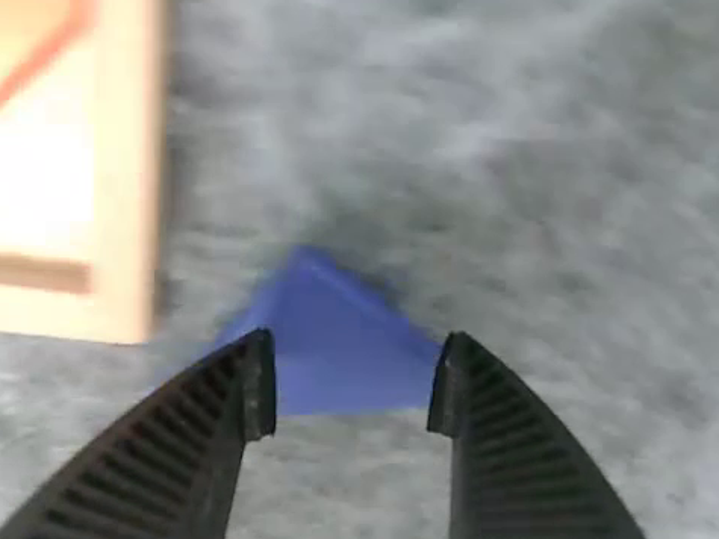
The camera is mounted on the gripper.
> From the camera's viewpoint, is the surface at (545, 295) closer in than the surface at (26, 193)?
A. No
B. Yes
A
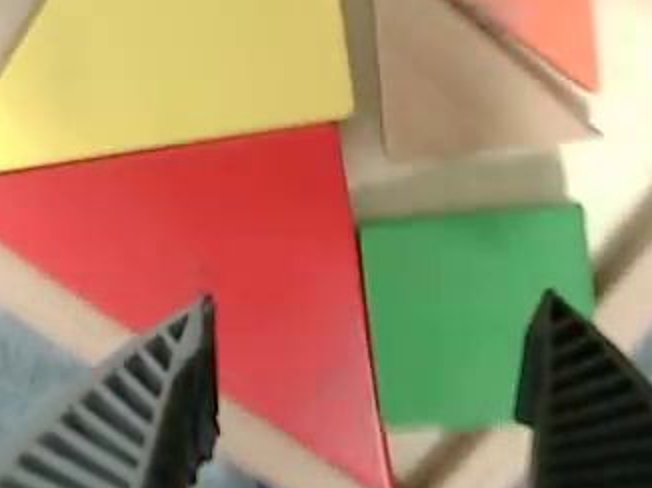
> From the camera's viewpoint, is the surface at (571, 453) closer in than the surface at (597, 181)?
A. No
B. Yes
B
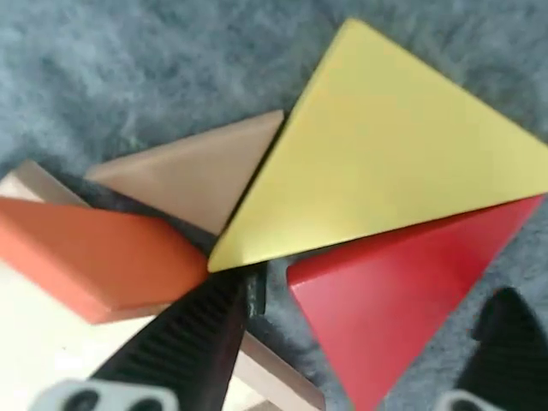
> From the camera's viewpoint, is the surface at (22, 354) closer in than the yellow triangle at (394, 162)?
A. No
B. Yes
A
